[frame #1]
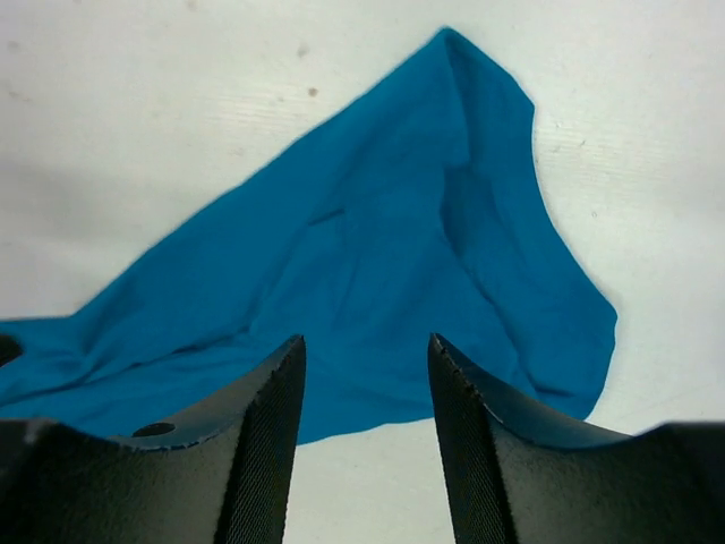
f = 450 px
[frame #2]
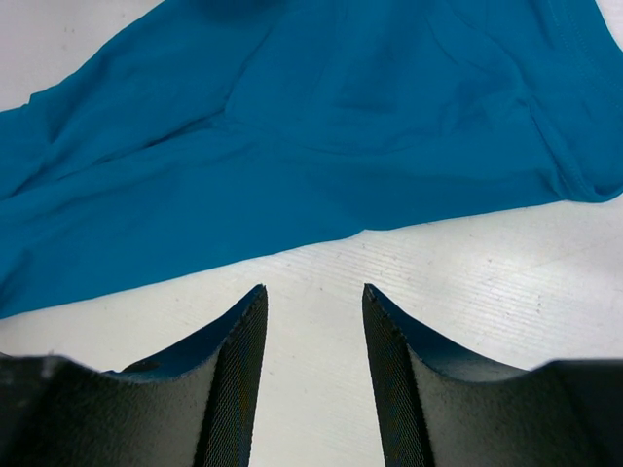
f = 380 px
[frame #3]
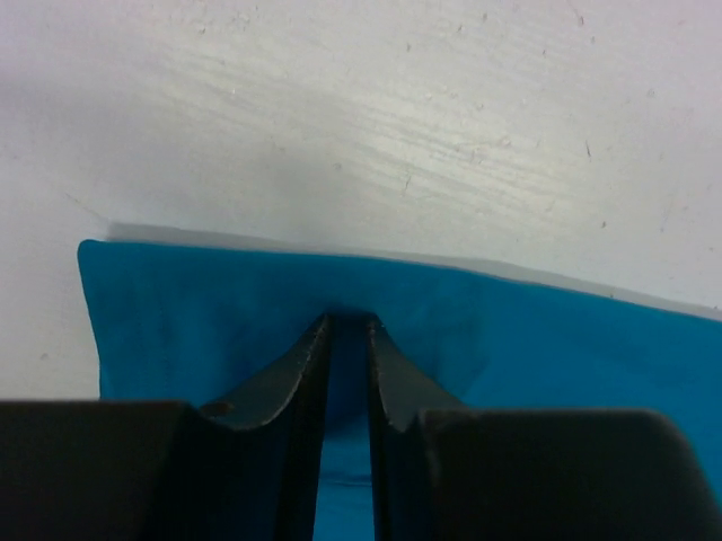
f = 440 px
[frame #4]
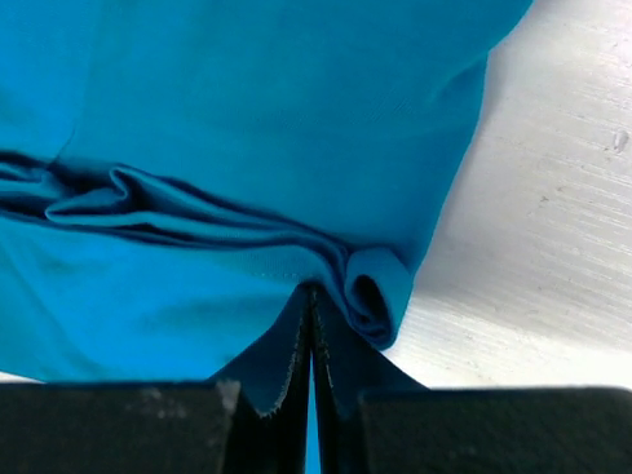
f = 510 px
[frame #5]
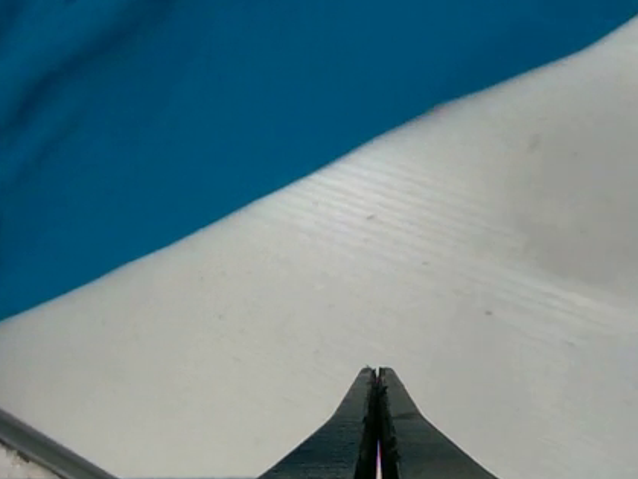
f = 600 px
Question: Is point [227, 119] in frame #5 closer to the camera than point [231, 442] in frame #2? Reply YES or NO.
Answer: NO

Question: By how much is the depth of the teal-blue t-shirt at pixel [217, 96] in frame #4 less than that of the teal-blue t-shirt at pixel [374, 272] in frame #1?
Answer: 21.9 centimetres

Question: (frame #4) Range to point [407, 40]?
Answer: ~9.0 centimetres

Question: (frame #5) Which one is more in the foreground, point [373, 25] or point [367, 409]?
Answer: point [367, 409]

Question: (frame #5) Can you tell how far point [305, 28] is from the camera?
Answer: ~23.1 centimetres

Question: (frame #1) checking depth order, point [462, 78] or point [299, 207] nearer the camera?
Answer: point [462, 78]

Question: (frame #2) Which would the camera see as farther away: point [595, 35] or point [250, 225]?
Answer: point [250, 225]

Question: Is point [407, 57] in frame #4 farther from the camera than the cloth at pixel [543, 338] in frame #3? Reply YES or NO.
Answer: NO

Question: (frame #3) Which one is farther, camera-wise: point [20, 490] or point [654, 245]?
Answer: point [654, 245]

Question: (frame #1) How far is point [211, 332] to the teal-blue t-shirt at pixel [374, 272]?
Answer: ~15.2 centimetres

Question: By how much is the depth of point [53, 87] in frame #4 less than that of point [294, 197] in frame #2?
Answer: 16.0 centimetres

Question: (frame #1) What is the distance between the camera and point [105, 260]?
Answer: ~39.3 centimetres

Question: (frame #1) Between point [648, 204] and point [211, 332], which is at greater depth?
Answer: point [211, 332]

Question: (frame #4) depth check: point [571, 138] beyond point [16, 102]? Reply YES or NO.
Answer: NO

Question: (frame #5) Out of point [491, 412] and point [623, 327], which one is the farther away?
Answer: point [491, 412]

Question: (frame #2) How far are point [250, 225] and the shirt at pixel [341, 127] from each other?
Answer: ~10.0 centimetres

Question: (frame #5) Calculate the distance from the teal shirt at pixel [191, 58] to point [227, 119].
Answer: ~2.9 centimetres

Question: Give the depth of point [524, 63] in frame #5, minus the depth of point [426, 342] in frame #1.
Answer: -13.0 centimetres

